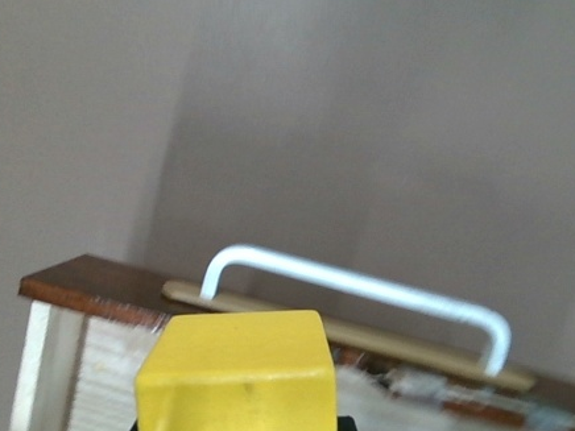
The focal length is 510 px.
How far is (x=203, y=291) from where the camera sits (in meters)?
0.27

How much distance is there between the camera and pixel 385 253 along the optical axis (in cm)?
41.5

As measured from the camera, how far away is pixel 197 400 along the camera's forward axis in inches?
4.67

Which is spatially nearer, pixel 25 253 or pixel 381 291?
pixel 381 291

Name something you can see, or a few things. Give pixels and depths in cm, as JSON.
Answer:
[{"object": "drawer", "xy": [66, 372], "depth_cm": 28.6}, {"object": "yellow block", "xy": [238, 430], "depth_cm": 12.0}]

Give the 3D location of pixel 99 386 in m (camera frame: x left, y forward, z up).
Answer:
(0.115, 0.301, -0.104)

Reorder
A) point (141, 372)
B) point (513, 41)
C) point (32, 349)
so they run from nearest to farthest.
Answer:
point (141, 372)
point (32, 349)
point (513, 41)

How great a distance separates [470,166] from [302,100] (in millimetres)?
140

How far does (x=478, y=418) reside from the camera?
9.19 inches

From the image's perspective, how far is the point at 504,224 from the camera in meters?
0.41

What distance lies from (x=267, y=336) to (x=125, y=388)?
0.20m

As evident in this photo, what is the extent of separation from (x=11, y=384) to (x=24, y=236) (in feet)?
0.44

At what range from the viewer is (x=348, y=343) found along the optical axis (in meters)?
0.26

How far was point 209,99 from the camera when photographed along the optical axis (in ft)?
1.31

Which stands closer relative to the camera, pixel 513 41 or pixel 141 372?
pixel 141 372

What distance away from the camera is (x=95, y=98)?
40.1 cm

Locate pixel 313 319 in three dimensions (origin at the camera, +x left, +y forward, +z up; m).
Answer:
(-0.008, 0.154, -0.032)

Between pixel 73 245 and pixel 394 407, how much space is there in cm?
28.2
